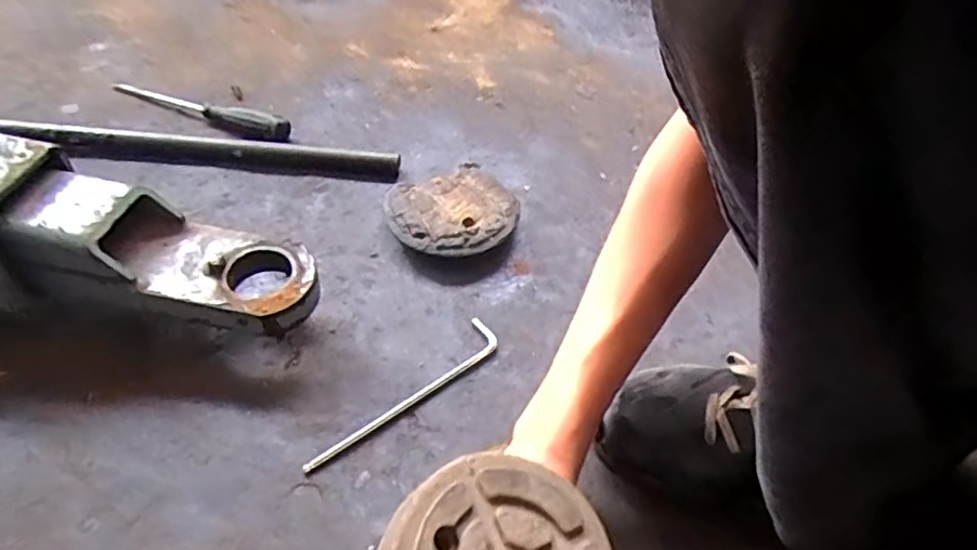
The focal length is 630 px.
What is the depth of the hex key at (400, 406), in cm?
50.3
